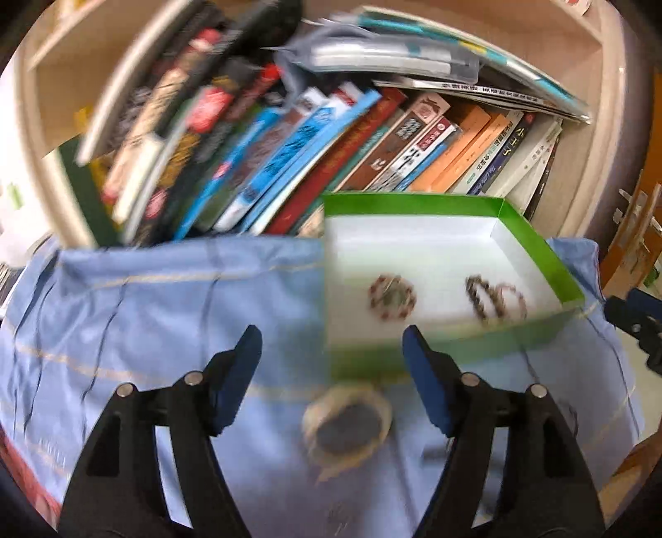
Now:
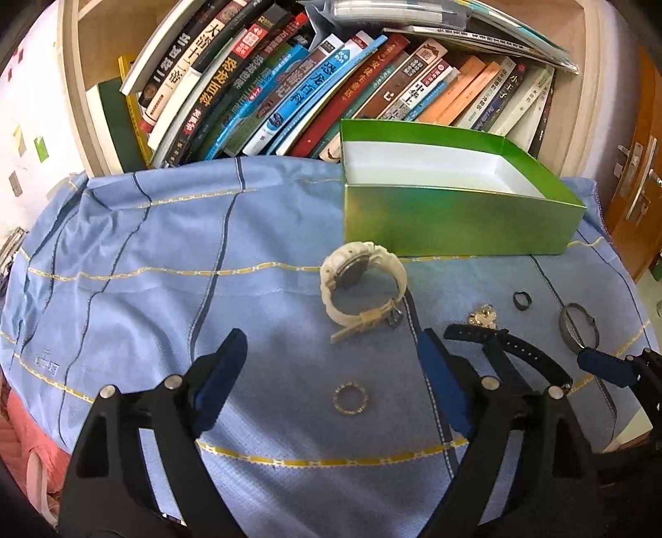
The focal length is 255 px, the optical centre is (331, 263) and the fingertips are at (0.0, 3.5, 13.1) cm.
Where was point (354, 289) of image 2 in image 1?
[338, 420]
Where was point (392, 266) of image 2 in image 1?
[376, 406]
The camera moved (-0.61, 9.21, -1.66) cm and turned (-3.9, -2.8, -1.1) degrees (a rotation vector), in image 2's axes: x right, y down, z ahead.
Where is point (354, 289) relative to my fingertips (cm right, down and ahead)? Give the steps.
In image 1: (338, 420)
Lens distortion: too large to triangulate
Depth ≈ 20.0 cm
Right of the camera = (x − centre x) × depth / focal length = (354 − 331) × 20.0 / 255 = 1.8 cm
Down from the camera = (y − centre y) × depth / focal length = (289 − 263) × 20.0 / 255 = 2.0 cm
From the fingertips = (right, down, depth) − fingertips = (1.8, 2.0, 20.0) − (0.0, 3.5, 13.1) = (1.8, -1.5, 6.9) cm
Between the fingers? no
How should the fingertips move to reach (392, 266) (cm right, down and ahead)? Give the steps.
In image 1: (376, 406)
Lens distortion: too large to triangulate
Depth ≈ 18.6 cm
Right of the camera = (x − centre x) × depth / focal length = (392 − 331) × 18.6 / 255 = 4.4 cm
Down from the camera = (y − centre y) × depth / focal length = (266 − 263) × 18.6 / 255 = 0.2 cm
From the fingertips = (right, down, depth) − fingertips = (4.4, 0.2, 18.6) − (0.0, 3.5, 13.1) = (4.4, -3.3, 5.5) cm
Between the fingers? no
